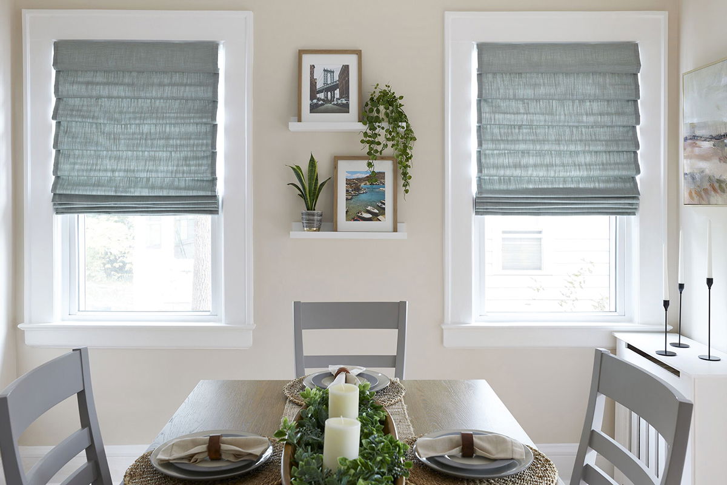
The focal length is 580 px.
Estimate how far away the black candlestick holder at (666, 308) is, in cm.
235.7
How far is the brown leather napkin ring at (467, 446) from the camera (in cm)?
125.5
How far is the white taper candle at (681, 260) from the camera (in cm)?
241.0
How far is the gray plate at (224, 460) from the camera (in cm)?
118.5
